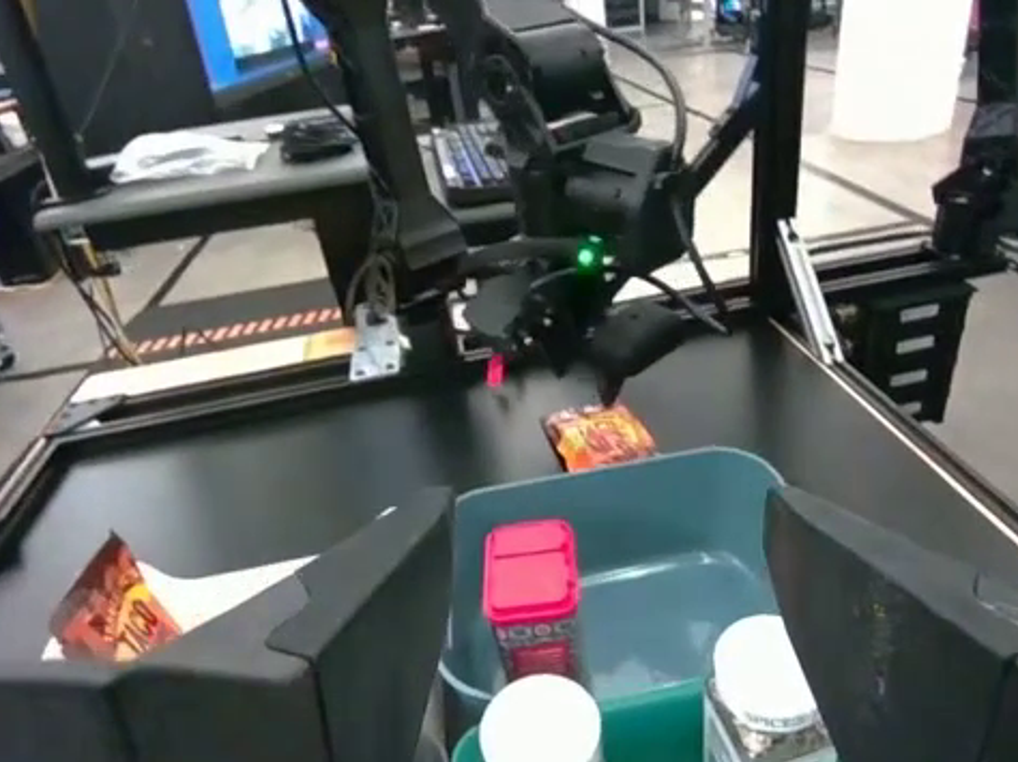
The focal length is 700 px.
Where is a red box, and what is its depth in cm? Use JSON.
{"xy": [531, 582], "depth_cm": 35.1}
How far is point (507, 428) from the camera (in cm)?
62.3
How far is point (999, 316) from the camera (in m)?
2.380
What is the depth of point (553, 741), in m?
0.251
